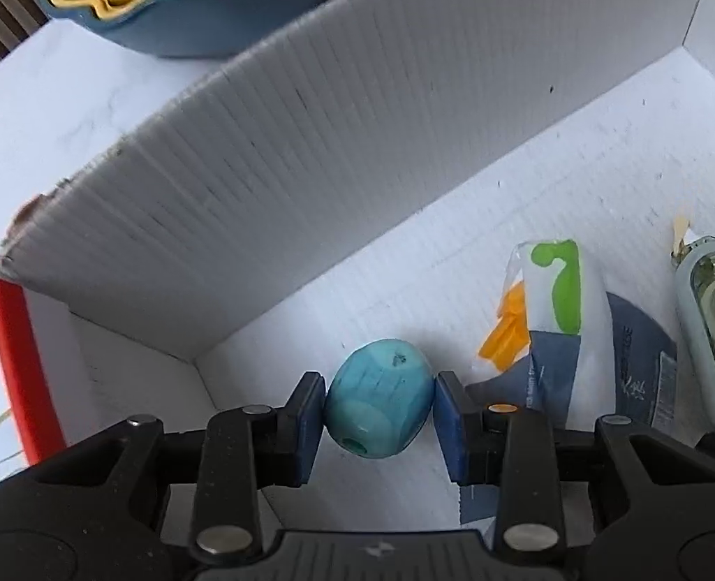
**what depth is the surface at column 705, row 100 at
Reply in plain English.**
The estimated depth of the surface at column 705, row 100 from the camera is 18.8cm.

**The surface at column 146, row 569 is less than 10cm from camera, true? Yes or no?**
yes

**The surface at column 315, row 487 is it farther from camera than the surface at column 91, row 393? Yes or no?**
yes

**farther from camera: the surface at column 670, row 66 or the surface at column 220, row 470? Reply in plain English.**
Of the surface at column 670, row 66 and the surface at column 220, row 470, the more remote from the camera is the surface at column 670, row 66.

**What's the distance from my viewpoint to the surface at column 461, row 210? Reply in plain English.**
The depth of the surface at column 461, row 210 is 20.0cm.

